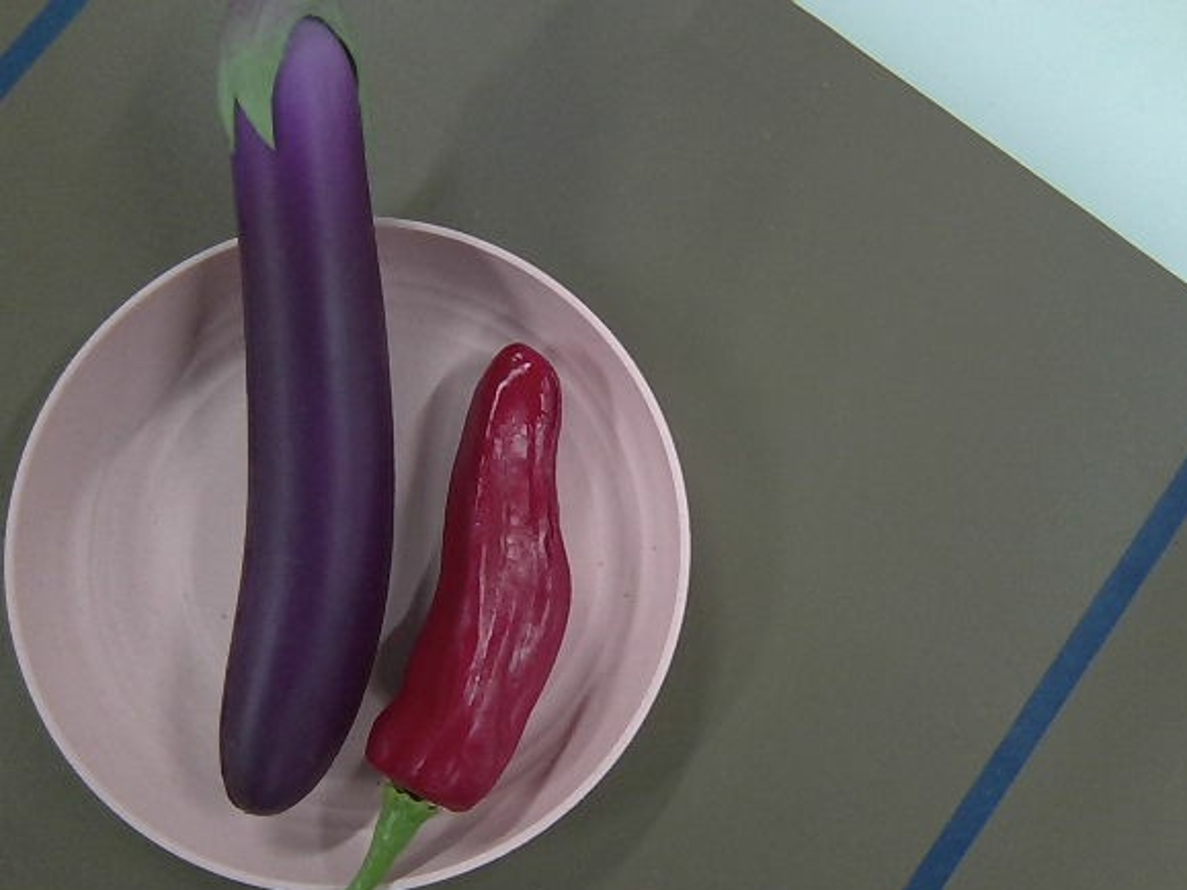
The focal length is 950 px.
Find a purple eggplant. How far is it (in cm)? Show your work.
Position in the image: (316, 562)
Opposite edges: (249, 407), (390, 407)
Apparent size = 390 - 249 = 141 px
Real size ≈ 3.7 cm
Depth = focal length × real size / apparent size = 950 × 3.7 / 141 = 24.9 cm
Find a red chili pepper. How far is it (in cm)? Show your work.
Position in the image: (443, 739)
Opposite edges: (377, 884), (561, 406)
Apparent size = √((561 - 377)² + (884 - 406)²) = 512 px
Real size ≈ 14.6 cm
Depth = focal length × real size / apparent size = 950 × 14.6 / 512 = 27.1 cm
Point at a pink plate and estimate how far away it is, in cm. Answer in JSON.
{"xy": [130, 491], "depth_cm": 29.8}
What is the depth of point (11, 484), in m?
0.305
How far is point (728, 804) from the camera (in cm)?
30.3
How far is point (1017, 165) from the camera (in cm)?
32.7
